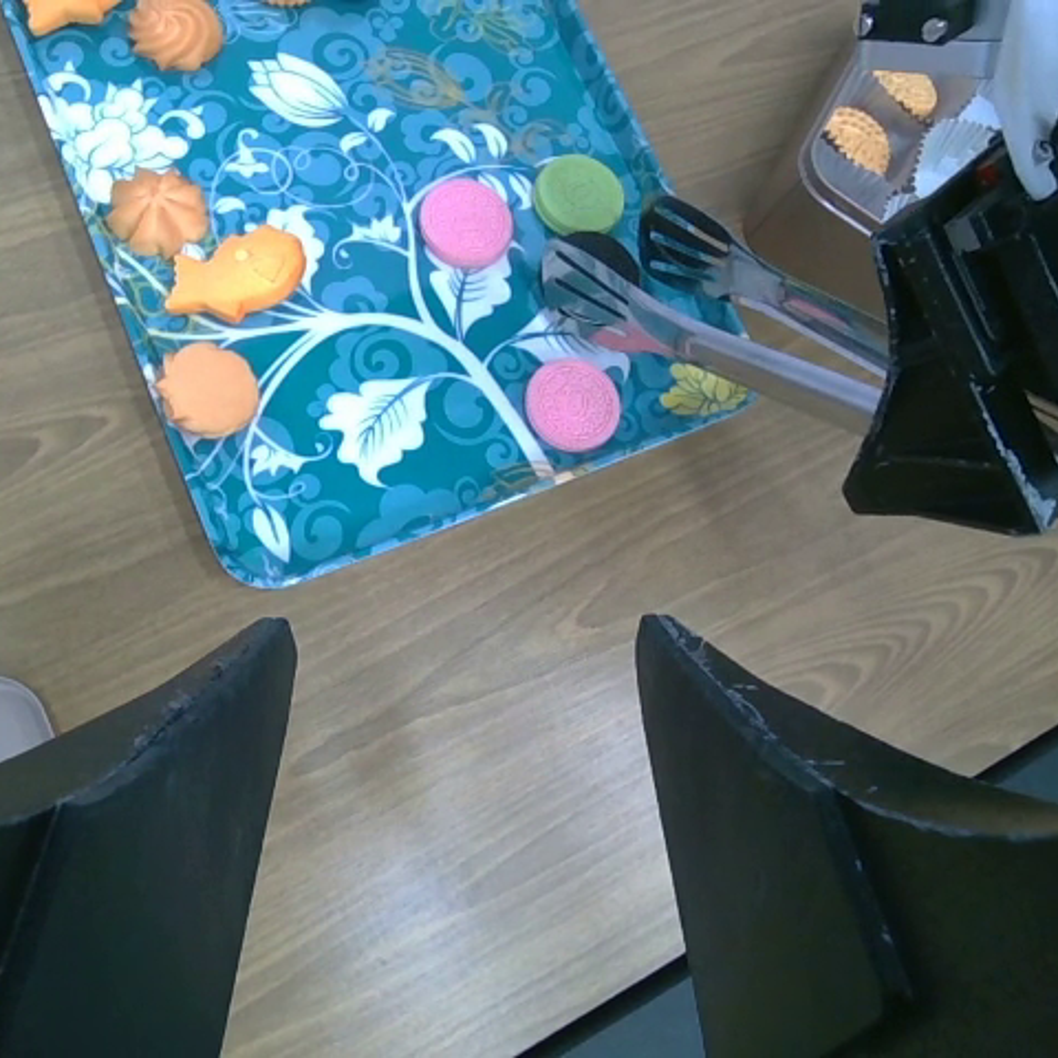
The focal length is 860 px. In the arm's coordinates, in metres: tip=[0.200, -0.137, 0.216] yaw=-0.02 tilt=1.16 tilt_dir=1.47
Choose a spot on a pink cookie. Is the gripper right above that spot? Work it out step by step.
Pink cookie: at (468, 225)
Going straight down, the gripper lands at: (368, 716)
Error right in the image ≈ 0.039 m
Error up in the image ≈ 0.224 m
Image right, in the arm's axes = (cos(yaw), sin(yaw)) = (cos(-0.02), sin(-0.02)) = (1.000, -0.020)
Image up, in the arm's axes = (-sin(yaw), cos(yaw)) = (0.020, 1.000)
Move = error right · image right + error up · image up = 0.039 · (1.000, -0.020) + 0.224 · (0.020, 1.000) = (0.043, 0.223) m
Goal = tip + move = (0.200, -0.137) + (0.043, 0.223) = (0.243, 0.086) m
Distance to move = √(0.043² + 0.223²) = 0.227 m
Lined up (within 0.02 m)? 0.227 ≥ 0.02, so no
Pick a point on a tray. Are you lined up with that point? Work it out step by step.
Tray: at (336, 109)
Going straight down, the gripper lands at: (368, 716)
Error right in the image ≈ -0.025 m
Error up in the image ≈ 0.282 m
Image right, in the arm's axes = (cos(yaw), sin(yaw)) = (cos(-0.02), sin(-0.02)) = (1.000, -0.020)
Image up, in the arm's axes = (-sin(yaw), cos(yaw)) = (0.020, 1.000)
Move = error right · image right + error up · image up = -0.025 · (1.000, -0.020) + 0.282 · (0.020, 1.000) = (-0.019, 0.282) m
Goal = tip + move = (0.200, -0.137) + (-0.019, 0.282) = (0.181, 0.145) m
Distance to move = √((-0.019)² + 0.282²) = 0.283 m
Lined up (within 0.02 m)? 0.283 ≥ 0.02, so no
